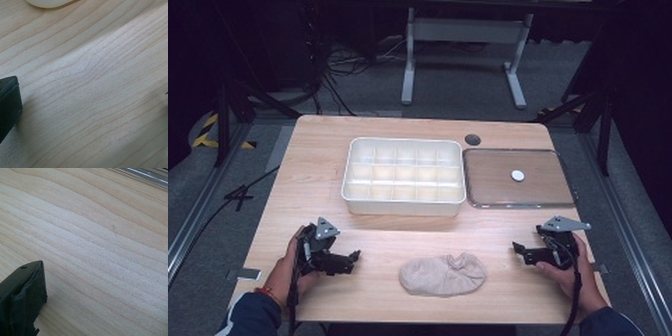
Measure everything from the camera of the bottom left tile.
the spot at (69, 175) behind the spot at (114, 236) (depth) ... 1.3 inches.
the spot at (49, 223) distance from lens ... 5.1 inches.
the spot at (6, 225) ↔ the spot at (123, 260) distance ... 3.2 inches.
the spot at (6, 225) distance from lens ... 5.2 inches.
the spot at (63, 203) or the spot at (123, 260) in front ... The spot at (123, 260).
